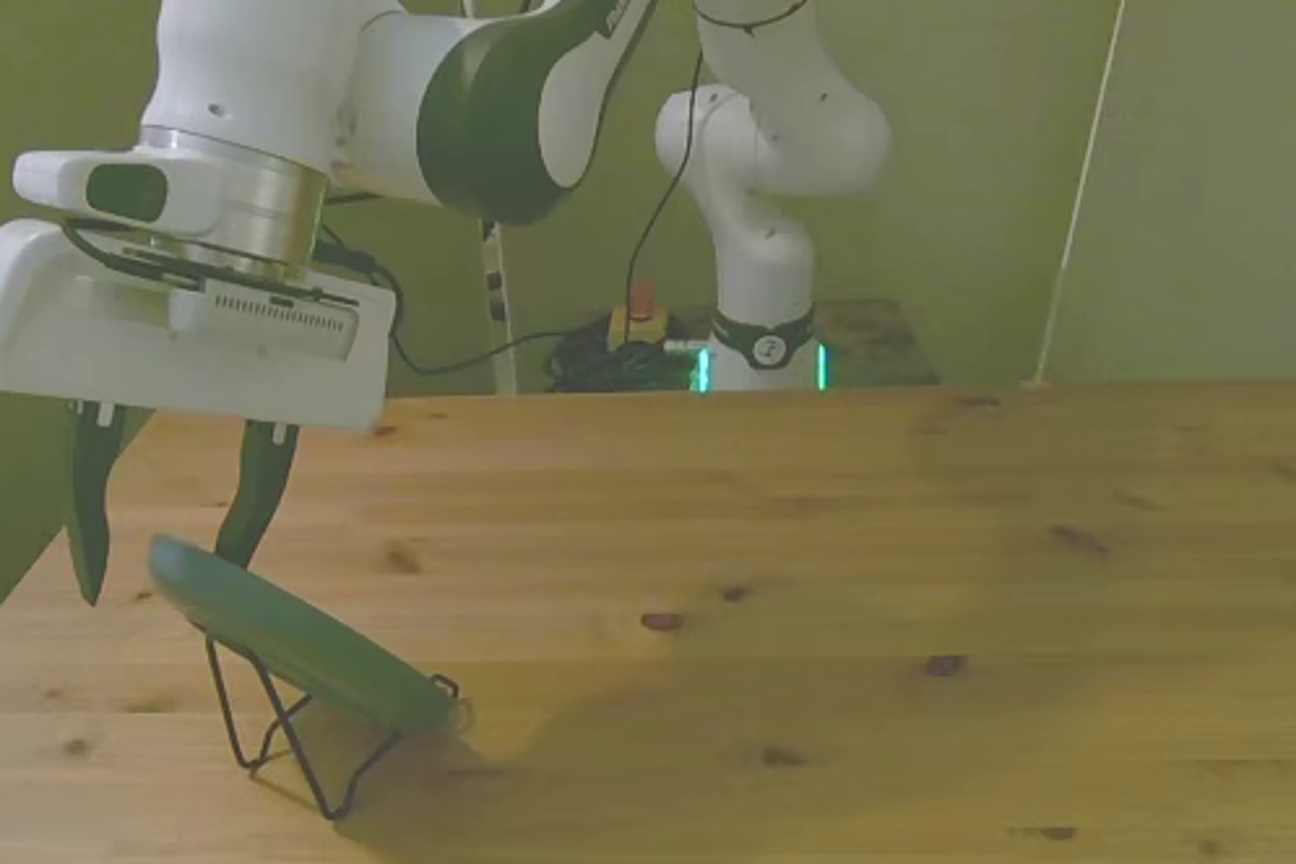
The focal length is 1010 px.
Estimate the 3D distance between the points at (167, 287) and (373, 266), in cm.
11.6
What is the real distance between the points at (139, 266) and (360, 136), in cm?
13.1
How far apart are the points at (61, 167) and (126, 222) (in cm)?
3.1
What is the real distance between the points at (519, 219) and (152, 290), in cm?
17.8
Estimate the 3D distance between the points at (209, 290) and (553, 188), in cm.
17.2
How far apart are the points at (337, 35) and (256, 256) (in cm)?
10.8
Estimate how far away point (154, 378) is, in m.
0.469
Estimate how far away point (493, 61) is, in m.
0.470
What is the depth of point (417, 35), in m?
0.498
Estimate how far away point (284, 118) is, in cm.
46.0
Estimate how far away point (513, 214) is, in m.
0.514
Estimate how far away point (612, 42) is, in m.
0.542
